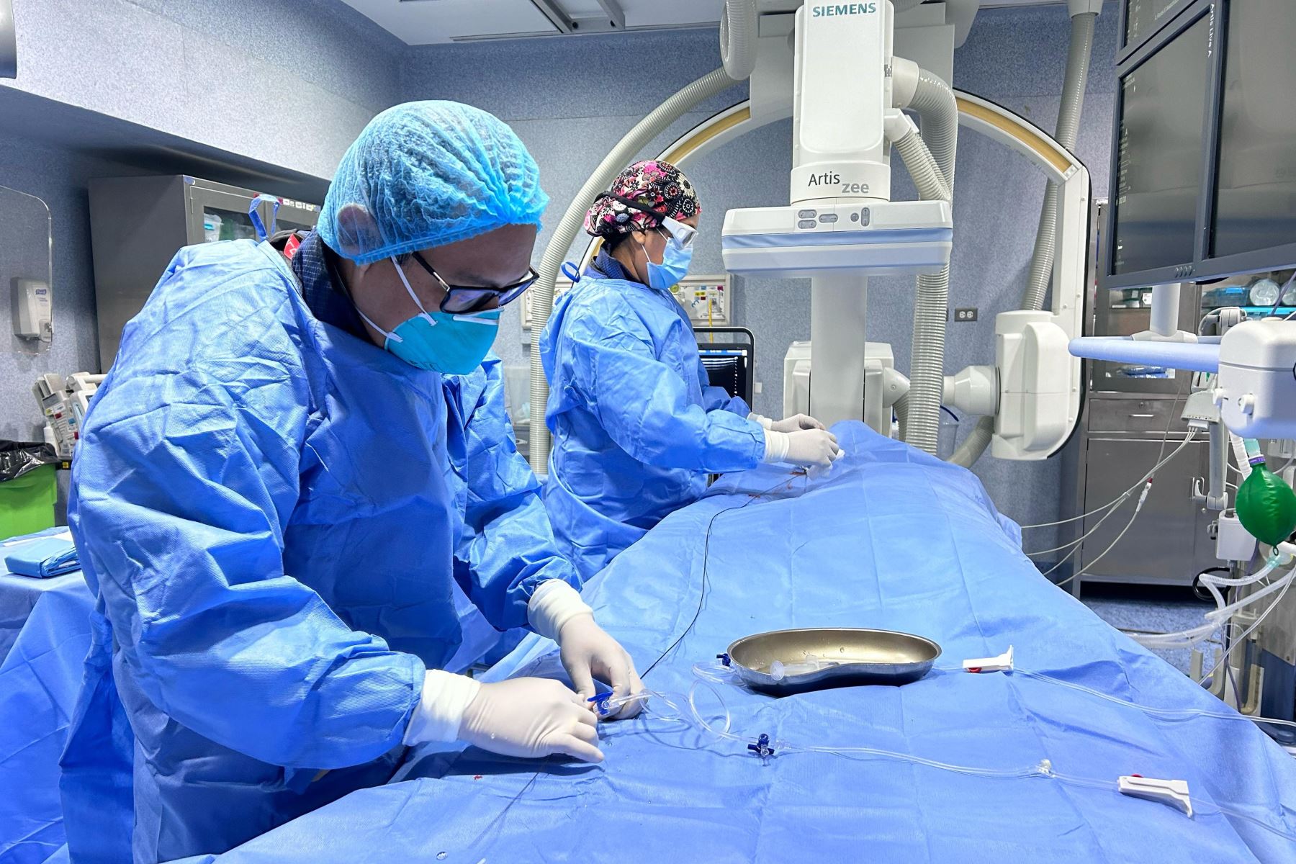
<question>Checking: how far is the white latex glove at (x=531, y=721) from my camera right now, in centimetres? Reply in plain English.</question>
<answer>The camera sees the white latex glove at (x=531, y=721) at a depth of 113.8 centimetres.</answer>
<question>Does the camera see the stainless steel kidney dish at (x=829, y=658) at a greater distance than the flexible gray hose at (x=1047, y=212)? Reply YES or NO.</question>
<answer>NO</answer>
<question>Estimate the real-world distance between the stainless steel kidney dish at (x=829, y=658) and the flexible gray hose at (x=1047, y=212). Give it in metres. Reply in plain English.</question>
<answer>From the stainless steel kidney dish at (x=829, y=658) to the flexible gray hose at (x=1047, y=212) it is 2.490 metres.</answer>
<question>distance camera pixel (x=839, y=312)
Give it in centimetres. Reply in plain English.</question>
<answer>The distance from the camera to pixel (x=839, y=312) is 237.3 centimetres.</answer>
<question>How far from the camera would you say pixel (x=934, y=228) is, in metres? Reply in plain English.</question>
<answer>The depth of pixel (x=934, y=228) is 2.002 metres.</answer>
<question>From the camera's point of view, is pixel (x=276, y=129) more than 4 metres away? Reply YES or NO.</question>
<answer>NO</answer>
